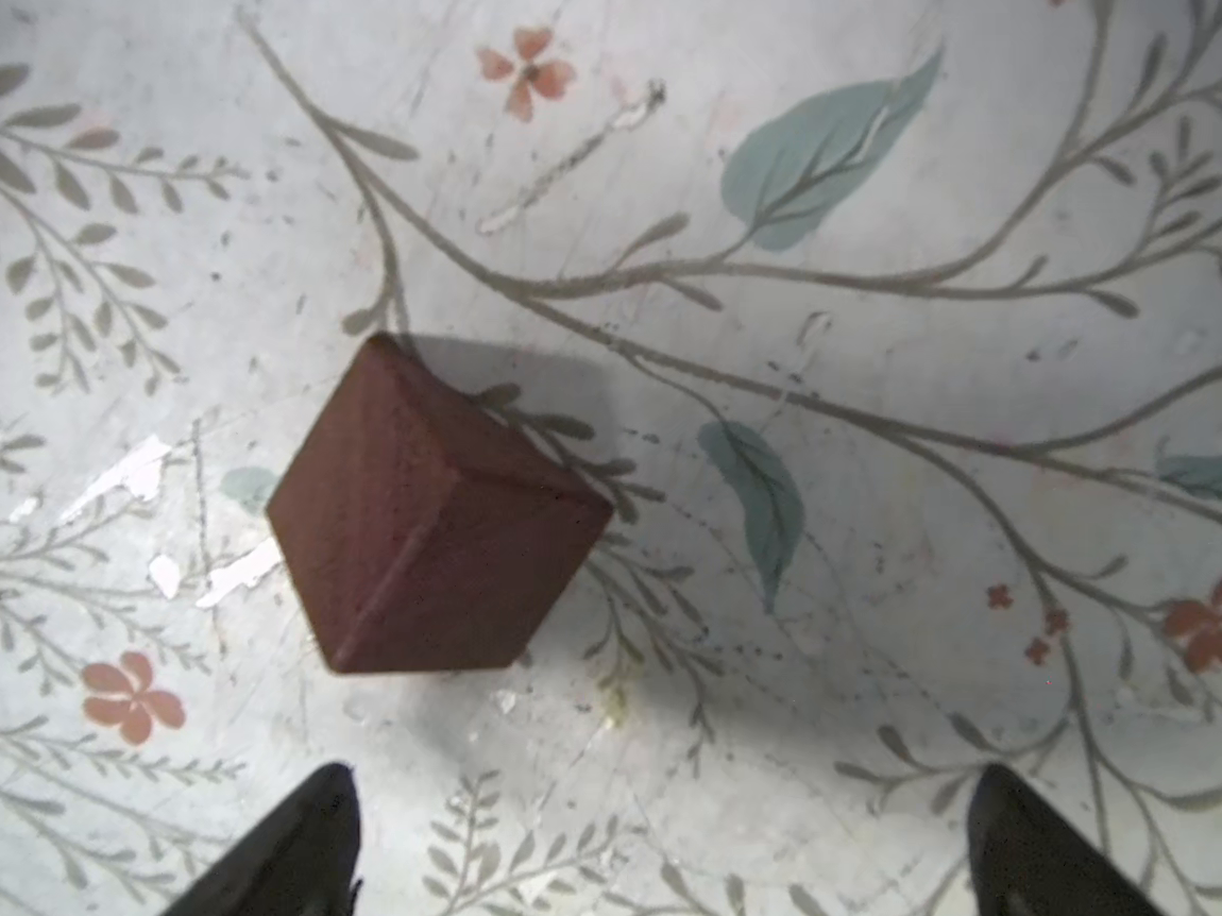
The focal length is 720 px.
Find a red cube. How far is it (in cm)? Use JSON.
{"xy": [438, 533], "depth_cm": 8.2}
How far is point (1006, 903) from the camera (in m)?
0.09
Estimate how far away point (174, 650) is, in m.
0.10
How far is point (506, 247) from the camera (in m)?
0.10
